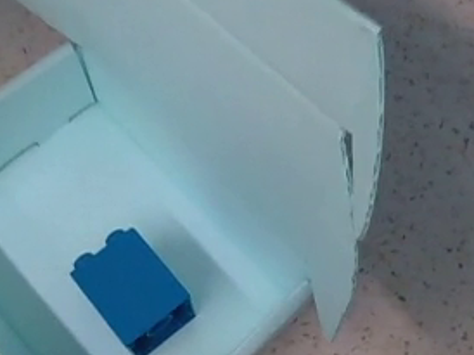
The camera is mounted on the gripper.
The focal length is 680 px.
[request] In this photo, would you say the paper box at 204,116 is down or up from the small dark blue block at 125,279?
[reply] up
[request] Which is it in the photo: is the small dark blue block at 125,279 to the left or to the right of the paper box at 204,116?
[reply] left
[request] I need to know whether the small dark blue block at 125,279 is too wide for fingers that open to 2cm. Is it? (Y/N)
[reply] Y
